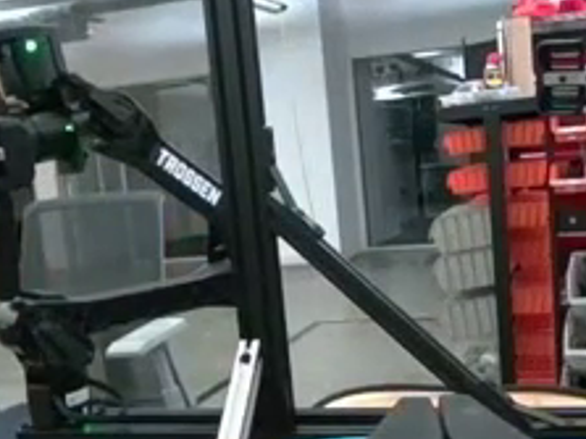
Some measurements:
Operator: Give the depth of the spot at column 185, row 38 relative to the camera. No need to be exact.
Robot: Approximately 542 cm.
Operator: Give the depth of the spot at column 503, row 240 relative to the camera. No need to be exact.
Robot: Approximately 263 cm.
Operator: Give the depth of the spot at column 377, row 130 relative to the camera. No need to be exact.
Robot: Approximately 546 cm.
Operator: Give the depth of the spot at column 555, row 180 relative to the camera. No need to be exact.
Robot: Approximately 243 cm.
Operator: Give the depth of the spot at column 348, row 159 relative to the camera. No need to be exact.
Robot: Approximately 548 cm.
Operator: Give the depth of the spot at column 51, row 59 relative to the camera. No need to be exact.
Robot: Approximately 82 cm.
